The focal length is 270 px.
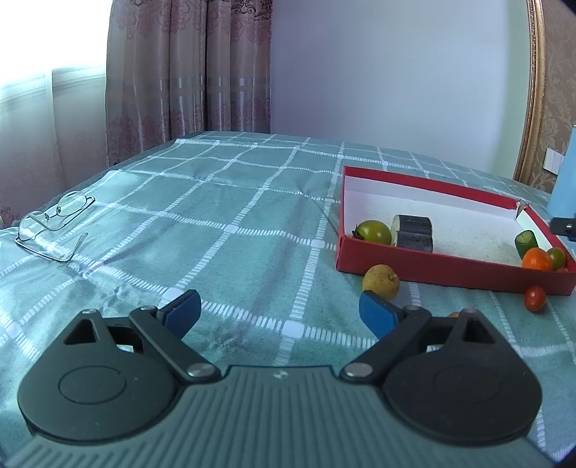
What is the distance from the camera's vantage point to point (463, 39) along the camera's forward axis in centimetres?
70.4

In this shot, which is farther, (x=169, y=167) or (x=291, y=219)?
(x=169, y=167)

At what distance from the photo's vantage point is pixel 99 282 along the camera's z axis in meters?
0.182

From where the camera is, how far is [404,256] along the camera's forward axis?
191 millimetres

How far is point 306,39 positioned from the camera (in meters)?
1.043

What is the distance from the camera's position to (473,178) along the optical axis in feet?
1.656

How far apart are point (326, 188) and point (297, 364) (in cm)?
27.0

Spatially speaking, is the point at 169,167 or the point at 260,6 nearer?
the point at 169,167

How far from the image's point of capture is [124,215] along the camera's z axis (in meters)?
0.282

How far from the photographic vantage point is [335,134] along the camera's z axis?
1.202 m

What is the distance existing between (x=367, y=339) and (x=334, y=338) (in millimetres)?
22

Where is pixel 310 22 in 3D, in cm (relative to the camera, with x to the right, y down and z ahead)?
(13.8, -97.6, 99.0)

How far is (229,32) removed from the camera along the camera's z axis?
0.866 metres

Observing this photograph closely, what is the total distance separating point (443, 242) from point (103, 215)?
1.311ft

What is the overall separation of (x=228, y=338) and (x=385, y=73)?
1.197 meters

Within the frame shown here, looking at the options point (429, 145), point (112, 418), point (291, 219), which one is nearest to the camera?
point (112, 418)

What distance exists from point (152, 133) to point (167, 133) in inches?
2.21

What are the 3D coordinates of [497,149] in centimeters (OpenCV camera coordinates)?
(92.4, -33.5, 83.1)

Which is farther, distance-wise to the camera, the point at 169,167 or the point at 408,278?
the point at 169,167

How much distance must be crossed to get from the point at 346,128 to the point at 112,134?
3.195 feet

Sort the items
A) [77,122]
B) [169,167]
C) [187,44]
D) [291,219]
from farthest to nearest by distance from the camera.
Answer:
[187,44] → [77,122] → [169,167] → [291,219]

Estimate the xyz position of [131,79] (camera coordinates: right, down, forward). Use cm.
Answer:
(-49.8, -49.7, 69.2)

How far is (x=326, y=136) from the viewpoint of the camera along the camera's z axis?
4.035ft
